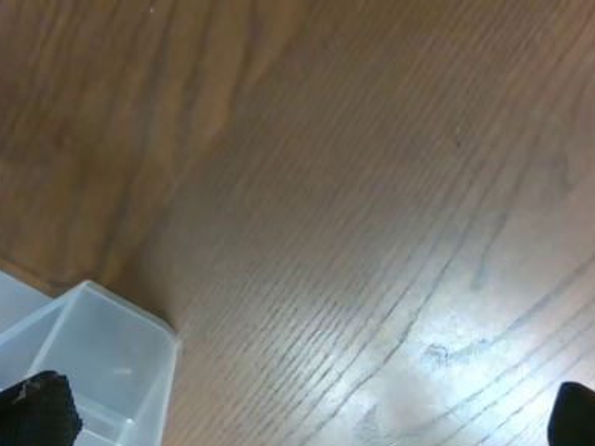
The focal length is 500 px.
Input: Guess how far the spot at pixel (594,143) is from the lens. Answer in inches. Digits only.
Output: 11.0
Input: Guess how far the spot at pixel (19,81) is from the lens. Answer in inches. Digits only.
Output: 10.3
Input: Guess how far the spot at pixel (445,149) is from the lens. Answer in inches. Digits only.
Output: 11.0
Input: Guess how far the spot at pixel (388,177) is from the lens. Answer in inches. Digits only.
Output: 11.1
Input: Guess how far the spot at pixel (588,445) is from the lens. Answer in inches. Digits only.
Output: 3.2
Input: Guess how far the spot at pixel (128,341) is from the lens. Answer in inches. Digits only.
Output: 11.8
